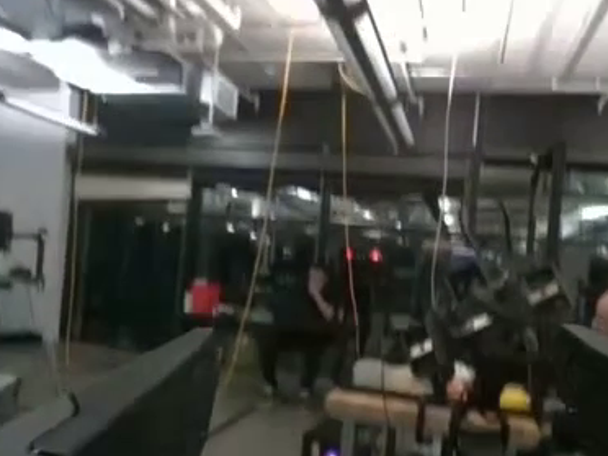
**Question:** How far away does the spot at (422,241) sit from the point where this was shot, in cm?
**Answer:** Roughly 457.5 centimetres

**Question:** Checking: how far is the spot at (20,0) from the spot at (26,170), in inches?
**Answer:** Roughly 69.2 inches

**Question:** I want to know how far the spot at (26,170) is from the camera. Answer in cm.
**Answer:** Roughly 495.5 centimetres

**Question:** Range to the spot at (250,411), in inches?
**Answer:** Roughly 175.4 inches

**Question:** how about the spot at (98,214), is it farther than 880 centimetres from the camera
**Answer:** No

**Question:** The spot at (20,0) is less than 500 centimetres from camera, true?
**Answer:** Yes

